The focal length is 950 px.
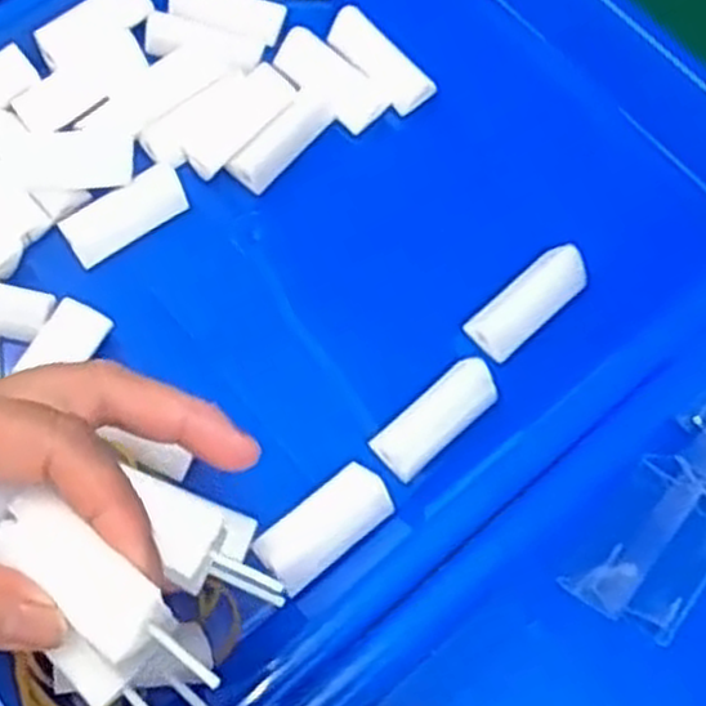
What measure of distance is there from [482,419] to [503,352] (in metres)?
0.026

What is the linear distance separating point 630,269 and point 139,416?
19.9 cm

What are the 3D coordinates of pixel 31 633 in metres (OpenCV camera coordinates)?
(-0.074, 0.064, 0.211)

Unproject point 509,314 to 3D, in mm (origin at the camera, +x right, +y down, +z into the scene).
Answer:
(53, -14, 348)

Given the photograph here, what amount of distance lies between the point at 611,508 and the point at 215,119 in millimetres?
192

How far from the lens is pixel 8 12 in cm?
33.0

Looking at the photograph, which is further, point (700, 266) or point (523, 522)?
point (700, 266)

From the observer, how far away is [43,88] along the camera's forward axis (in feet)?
1.087

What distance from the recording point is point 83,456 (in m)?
0.211

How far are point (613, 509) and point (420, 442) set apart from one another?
0.064 m

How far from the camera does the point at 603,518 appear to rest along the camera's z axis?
1.080ft

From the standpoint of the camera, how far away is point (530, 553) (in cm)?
31.7

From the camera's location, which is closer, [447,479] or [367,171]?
[447,479]

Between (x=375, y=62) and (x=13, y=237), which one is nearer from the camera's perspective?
(x=13, y=237)

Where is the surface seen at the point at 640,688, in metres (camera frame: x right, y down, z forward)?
(0.089, 0.106, 0.329)

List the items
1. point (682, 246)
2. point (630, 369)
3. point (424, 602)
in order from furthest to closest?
1. point (682, 246)
2. point (630, 369)
3. point (424, 602)

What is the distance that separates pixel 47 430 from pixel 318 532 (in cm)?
12.2

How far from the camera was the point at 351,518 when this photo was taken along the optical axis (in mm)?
312

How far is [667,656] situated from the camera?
33.0cm

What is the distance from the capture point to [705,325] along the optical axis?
0.340 metres

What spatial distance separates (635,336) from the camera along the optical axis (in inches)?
13.33

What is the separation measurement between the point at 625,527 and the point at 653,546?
0.44 inches

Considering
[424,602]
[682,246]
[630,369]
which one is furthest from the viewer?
[682,246]
